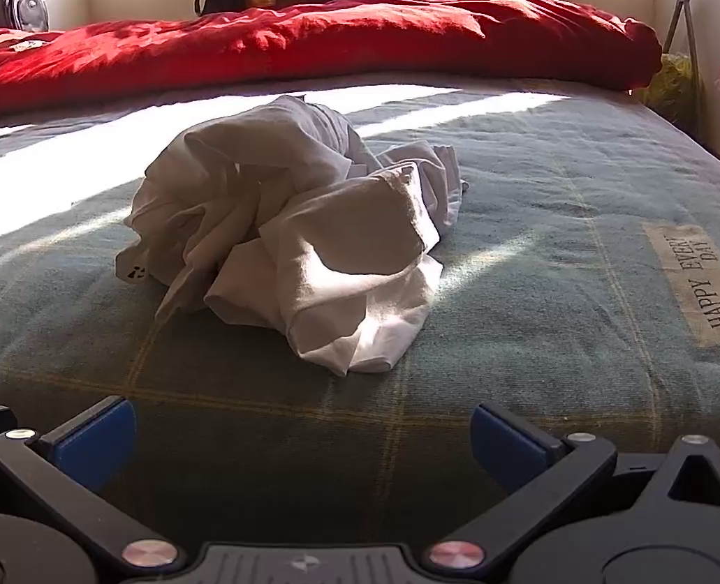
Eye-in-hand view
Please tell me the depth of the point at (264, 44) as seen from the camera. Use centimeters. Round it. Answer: 86 centimeters
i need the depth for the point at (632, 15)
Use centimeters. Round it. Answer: 228 centimeters
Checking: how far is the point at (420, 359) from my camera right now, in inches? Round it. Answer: 12 inches
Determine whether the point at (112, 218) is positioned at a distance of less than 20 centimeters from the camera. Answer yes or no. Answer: No
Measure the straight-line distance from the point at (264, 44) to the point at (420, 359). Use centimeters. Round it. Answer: 77 centimeters
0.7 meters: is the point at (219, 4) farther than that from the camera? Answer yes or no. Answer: Yes
